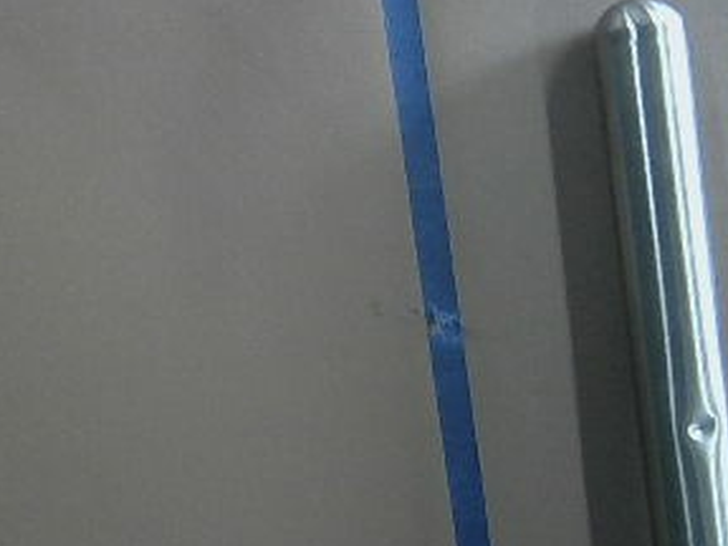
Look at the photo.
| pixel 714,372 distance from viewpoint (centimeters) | 34 |
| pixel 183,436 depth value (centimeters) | 35 |
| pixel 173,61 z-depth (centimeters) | 33 |
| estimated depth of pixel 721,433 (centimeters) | 34 |
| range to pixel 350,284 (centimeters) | 35 |
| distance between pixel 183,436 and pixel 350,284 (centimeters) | 7 |
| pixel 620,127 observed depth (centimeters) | 33 |
